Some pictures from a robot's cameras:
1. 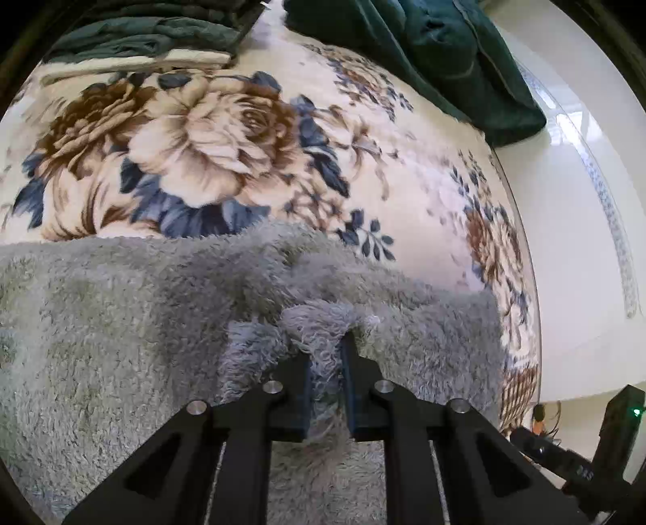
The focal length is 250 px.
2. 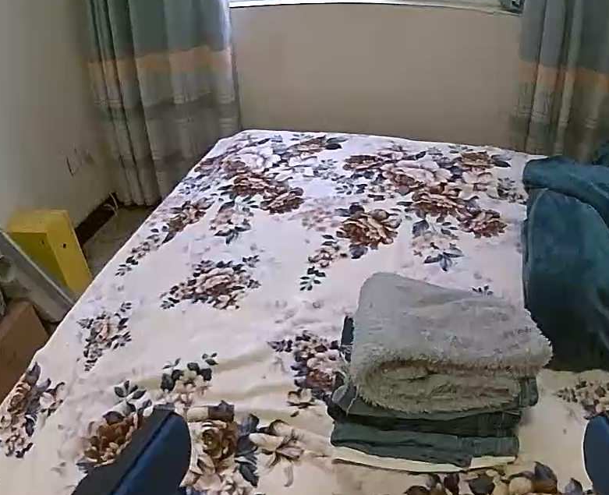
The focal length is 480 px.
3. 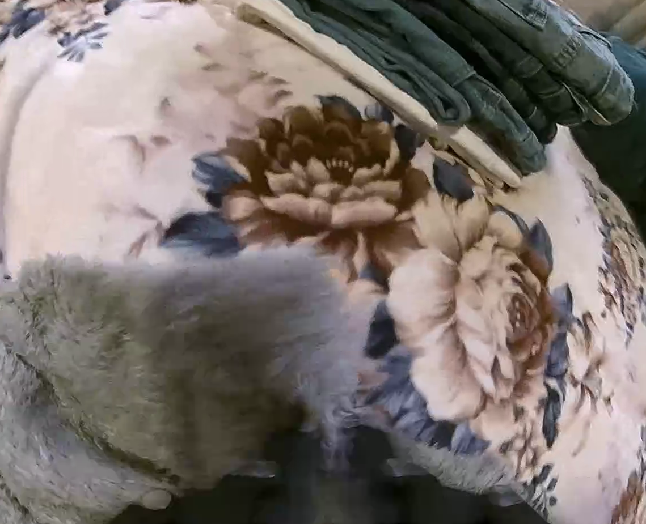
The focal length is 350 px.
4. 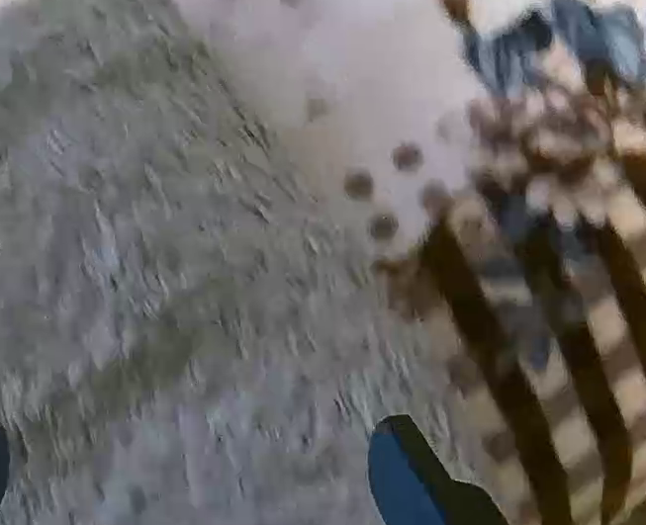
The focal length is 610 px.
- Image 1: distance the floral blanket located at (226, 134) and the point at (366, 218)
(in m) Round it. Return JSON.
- {"value_m": 0.17}
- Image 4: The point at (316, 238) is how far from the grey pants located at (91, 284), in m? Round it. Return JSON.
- {"value_m": 0.07}
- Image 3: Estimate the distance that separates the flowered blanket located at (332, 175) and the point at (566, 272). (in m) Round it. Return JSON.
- {"value_m": 0.26}
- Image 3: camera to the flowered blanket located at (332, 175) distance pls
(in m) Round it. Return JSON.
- {"value_m": 0.24}
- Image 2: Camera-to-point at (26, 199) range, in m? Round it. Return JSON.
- {"value_m": 1.93}
